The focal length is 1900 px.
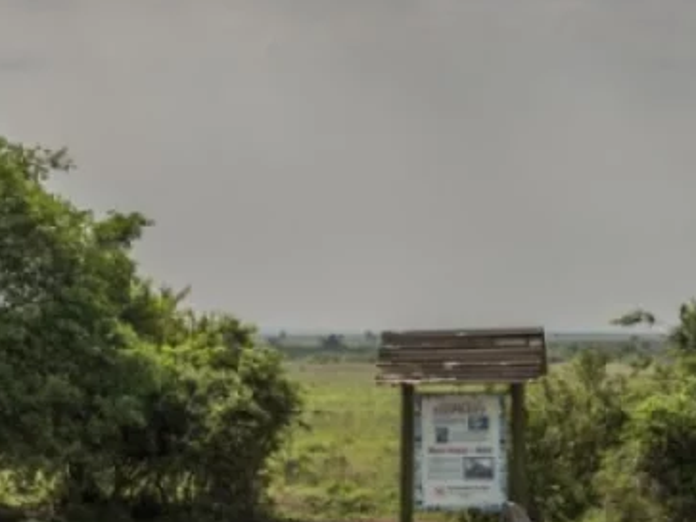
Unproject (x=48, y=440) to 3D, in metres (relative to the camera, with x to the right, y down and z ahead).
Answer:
(-3.26, 1.96, 20.98)

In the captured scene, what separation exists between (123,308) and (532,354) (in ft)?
31.3

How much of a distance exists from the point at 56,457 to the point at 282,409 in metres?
2.87

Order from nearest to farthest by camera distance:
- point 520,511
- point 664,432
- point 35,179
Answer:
point 520,511 < point 664,432 < point 35,179

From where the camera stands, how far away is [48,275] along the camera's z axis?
22.4m

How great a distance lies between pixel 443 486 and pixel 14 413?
7070mm

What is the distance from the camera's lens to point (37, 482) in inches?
920

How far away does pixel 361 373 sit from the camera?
234ft

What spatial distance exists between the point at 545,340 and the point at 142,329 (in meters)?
9.70

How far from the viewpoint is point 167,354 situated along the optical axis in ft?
75.4

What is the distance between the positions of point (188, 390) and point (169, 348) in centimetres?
118

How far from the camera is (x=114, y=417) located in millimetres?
21274

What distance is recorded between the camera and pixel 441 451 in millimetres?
15507

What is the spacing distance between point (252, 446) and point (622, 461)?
439 centimetres

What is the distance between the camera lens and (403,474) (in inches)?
624

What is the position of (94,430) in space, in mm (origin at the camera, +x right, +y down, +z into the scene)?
(-2783, 1875, 21140)

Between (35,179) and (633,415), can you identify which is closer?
(633,415)

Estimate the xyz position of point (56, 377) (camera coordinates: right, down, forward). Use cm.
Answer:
(-320, 128, 2115)

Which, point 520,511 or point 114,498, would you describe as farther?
point 114,498

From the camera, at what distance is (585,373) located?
23.2m

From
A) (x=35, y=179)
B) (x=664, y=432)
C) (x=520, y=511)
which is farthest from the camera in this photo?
(x=35, y=179)

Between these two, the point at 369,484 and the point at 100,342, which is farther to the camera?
the point at 369,484

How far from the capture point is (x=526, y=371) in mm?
15256
